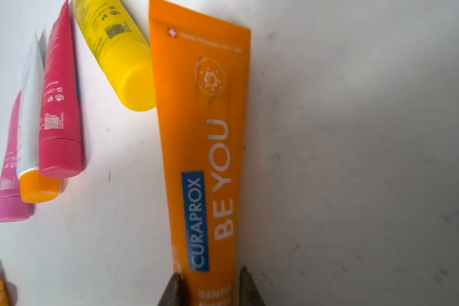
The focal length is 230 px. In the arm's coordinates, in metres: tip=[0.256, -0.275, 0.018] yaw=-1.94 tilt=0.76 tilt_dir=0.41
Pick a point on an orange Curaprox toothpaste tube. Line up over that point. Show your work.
Orange Curaprox toothpaste tube: pixel (201, 165)
Going straight down, the gripper lands at: (208, 281)
Error right in the picture ≈ 0.008 m (measured parallel to the ground, though from here the point appears left of the landing spot)
Error up in the picture ≈ 0.046 m
Picture right, in the arm's axes = (cos(yaw), sin(yaw)) = (cos(-1.94), sin(-1.94)) = (-0.361, -0.933)
Picture up, in the arm's axes = (-sin(yaw), cos(yaw)) = (0.933, -0.361)
Move = error right · picture right + error up · picture up = 0.008 · (-0.361, -0.933) + 0.046 · (0.933, -0.361) = (0.040, -0.024) m
Goal = tip + move = (0.256, -0.275) + (0.040, -0.024) = (0.296, -0.299) m
Distance to move = √(0.040² + (-0.024)²) = 0.047 m
Lined up before moving (within 0.02 m)? 0.047 ≥ 0.02, so no
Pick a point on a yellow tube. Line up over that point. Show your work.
Yellow tube: pixel (113, 35)
Going straight down, the gripper lands at: (208, 281)
Error right in the picture ≈ -0.052 m
Error up in the picture ≈ 0.111 m
Picture right, in the arm's axes = (cos(yaw), sin(yaw)) = (cos(-1.94), sin(-1.94)) = (-0.361, -0.933)
Picture up, in the arm's axes = (-sin(yaw), cos(yaw)) = (0.933, -0.361)
Move = error right · picture right + error up · picture up = -0.052 · (-0.361, -0.933) + 0.111 · (0.933, -0.361) = (0.122, 0.008) m
Goal = tip + move = (0.256, -0.275) + (0.122, 0.008) = (0.378, -0.267) m
Distance to move = √(0.122² + 0.008²) = 0.122 m
Lined up before moving (within 0.02 m)? 0.122 ≥ 0.02, so no
